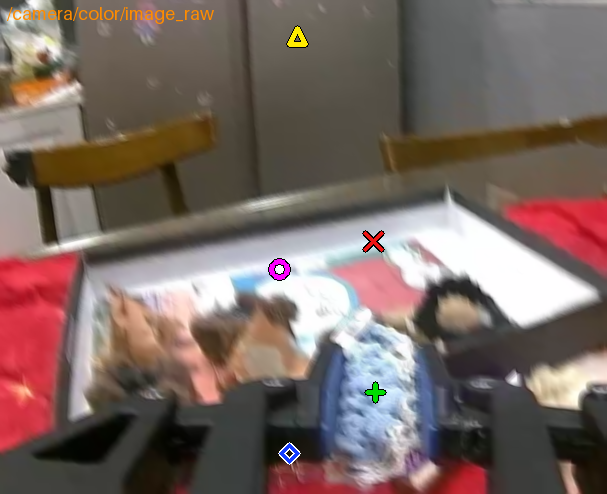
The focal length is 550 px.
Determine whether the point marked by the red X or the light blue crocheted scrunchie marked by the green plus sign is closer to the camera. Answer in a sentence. Of the light blue crocheted scrunchie marked by the green plus sign and the point marked by the red X, the one nearer the lens is the light blue crocheted scrunchie marked by the green plus sign.
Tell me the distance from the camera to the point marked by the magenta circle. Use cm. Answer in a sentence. Seen from the camera, the point marked by the magenta circle lies at a depth of 42.5 cm.
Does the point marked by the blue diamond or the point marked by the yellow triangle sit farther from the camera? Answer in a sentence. Of the pair the point marked by the blue diamond and the point marked by the yellow triangle, the one farther out is the point marked by the yellow triangle.
